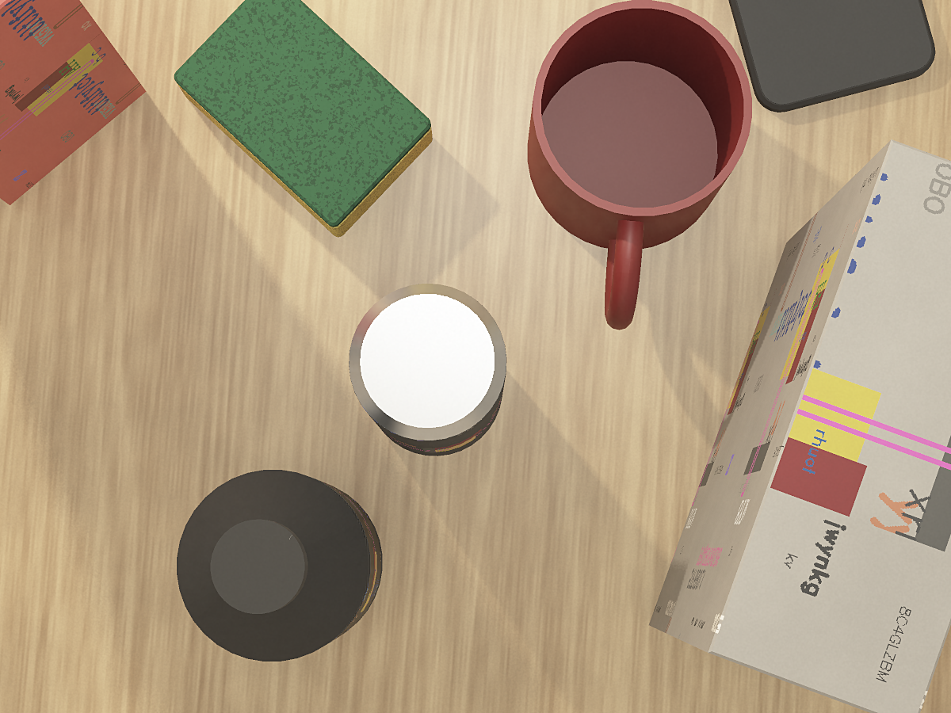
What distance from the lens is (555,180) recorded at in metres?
0.792

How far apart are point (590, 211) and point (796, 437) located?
18.3cm

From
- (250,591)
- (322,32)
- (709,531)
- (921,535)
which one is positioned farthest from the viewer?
(322,32)

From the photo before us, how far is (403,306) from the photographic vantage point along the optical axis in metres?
0.733

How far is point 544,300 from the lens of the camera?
0.868 metres

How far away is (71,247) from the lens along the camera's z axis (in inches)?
34.25

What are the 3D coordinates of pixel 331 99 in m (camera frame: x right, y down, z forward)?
(-0.055, -0.099, 0.840)

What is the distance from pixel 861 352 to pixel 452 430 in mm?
153

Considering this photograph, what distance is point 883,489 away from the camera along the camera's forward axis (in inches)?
25.12

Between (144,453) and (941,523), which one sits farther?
(144,453)

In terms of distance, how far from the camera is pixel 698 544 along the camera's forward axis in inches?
30.58

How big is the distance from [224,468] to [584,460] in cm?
14.2

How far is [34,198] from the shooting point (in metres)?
0.872

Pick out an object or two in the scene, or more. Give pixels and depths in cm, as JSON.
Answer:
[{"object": "can", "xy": [429, 368], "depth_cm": 73.1}, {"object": "mug", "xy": [635, 132], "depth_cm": 87.0}]

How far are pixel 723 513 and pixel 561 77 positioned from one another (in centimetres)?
20.5

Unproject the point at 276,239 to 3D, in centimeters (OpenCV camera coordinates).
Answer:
(-7.9, -4.6, 87.0)

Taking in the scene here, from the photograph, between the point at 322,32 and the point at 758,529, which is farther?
the point at 322,32

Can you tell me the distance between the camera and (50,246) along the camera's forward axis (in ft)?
2.854
